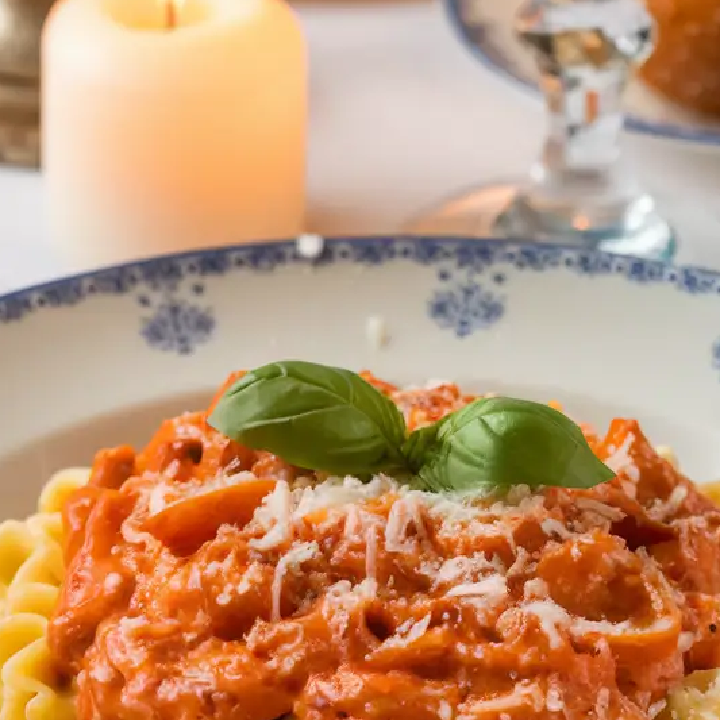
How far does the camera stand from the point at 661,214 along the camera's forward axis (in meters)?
2.57

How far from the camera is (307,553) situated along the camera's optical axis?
5.20 ft

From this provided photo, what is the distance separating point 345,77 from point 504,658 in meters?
1.65

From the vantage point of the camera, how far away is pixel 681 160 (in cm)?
277

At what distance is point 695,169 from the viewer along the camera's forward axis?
2746mm

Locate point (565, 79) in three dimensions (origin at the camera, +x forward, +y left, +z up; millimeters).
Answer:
(2443, -261, 358)

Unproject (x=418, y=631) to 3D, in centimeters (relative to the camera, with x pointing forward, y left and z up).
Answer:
(154, -5, -22)

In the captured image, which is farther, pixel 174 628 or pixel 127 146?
pixel 127 146

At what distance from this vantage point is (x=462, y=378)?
2082mm

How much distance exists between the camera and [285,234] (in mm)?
2546

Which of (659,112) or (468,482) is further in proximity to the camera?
(659,112)

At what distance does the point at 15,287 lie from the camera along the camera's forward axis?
249 cm

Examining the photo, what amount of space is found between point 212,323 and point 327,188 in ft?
2.22

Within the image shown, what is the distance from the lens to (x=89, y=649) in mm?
1655

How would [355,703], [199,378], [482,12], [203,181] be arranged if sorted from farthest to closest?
[482,12] → [203,181] → [199,378] → [355,703]

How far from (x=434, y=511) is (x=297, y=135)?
1004 mm

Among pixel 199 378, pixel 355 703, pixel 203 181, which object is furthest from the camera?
pixel 203 181

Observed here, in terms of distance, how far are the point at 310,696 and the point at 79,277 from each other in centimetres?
73

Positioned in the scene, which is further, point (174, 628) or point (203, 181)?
point (203, 181)

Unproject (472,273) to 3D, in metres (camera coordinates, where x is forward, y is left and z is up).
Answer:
(2.14, -0.13, 0.10)

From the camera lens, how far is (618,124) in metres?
2.49

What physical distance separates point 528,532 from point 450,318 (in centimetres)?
56

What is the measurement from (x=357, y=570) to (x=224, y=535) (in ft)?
0.40
